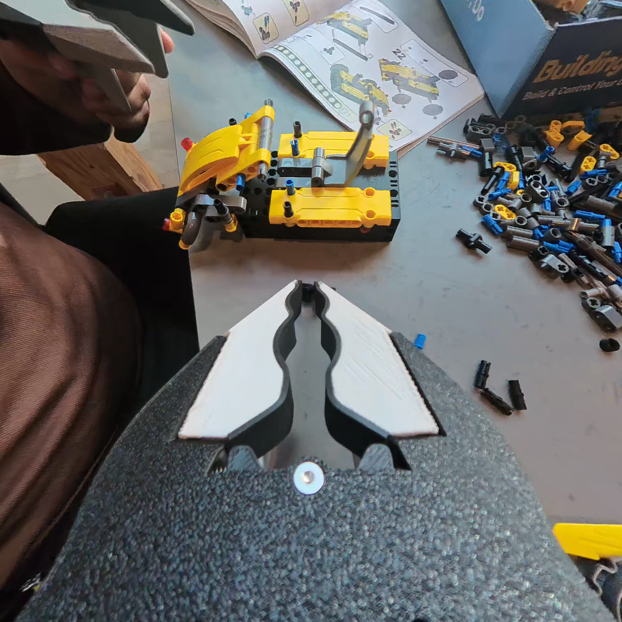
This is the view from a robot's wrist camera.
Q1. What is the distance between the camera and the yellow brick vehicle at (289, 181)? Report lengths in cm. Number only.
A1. 15.6

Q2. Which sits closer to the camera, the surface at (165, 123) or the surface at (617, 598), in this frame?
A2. surface at (617, 598)

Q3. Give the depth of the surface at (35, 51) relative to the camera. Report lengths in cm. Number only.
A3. 19.5

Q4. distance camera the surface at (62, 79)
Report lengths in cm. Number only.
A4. 21.6

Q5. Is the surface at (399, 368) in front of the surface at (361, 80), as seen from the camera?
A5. Yep

